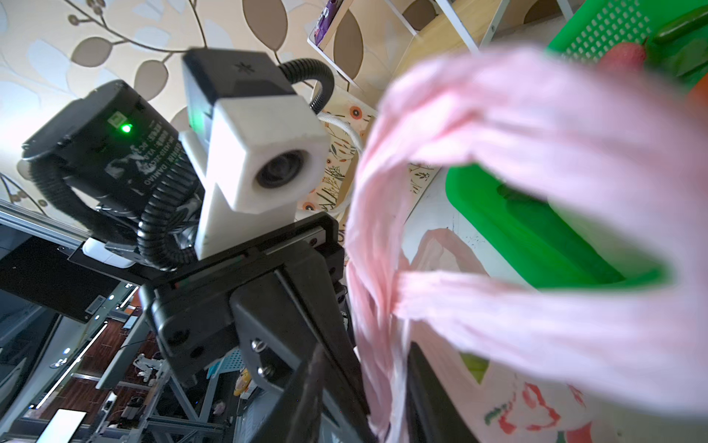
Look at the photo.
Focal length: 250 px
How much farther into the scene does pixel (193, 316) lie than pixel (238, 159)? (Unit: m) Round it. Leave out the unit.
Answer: 0.03
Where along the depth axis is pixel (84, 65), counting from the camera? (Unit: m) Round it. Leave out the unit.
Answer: 0.53
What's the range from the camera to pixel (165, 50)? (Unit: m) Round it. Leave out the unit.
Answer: 0.56
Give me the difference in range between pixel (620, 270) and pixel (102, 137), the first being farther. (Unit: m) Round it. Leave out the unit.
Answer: 0.10
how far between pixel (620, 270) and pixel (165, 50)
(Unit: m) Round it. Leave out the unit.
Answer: 0.85
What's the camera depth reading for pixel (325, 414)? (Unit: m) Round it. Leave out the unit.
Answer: 0.10
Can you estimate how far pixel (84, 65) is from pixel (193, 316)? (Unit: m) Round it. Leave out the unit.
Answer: 0.75
